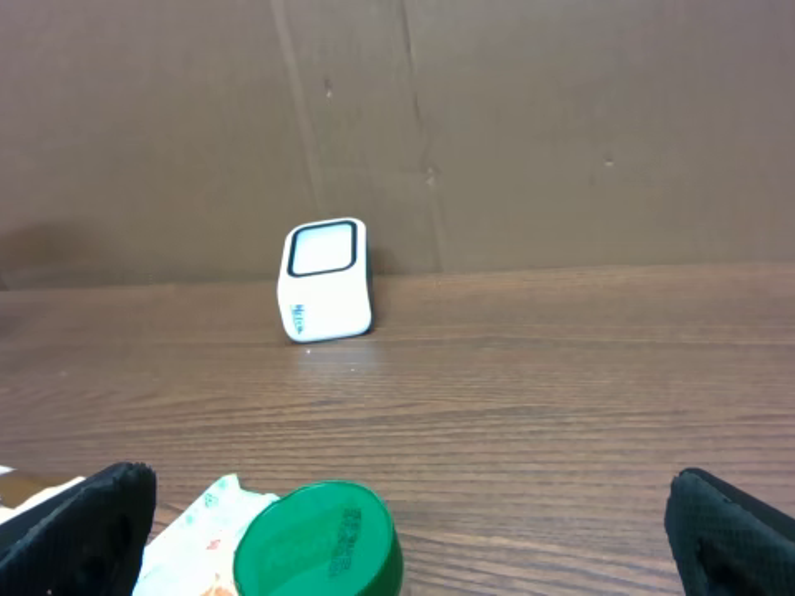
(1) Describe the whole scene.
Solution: A small white device with a dark-framed square panel stands on a brown wood-grain surface, in front of a plain brownish backdrop. A round green object and a pale, crumpled piece of paper or wrapping are near the bottom. Dark gripper fingers show at the lower left and right edges.
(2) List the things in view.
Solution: White device, round green object, pale paper or wrapping, wooden surface, gripper fingers
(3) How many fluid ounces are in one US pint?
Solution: 16 fluid ounces
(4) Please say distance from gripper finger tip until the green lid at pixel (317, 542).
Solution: Roughly 5.6 inches.
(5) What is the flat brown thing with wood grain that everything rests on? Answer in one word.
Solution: Table
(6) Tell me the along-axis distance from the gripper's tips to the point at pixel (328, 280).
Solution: About 16.2 inches, forward only.
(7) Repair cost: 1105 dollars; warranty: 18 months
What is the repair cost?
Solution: The repair cost is 1105 dollars.
